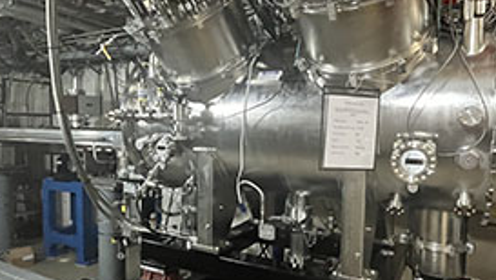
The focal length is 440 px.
Please report the distance between the lens and the stainless steel cylindrical tank at [362, 33].
[A] 4.58 m
[B] 2.74 m
[C] 1.64 m
-> [C] 1.64 m
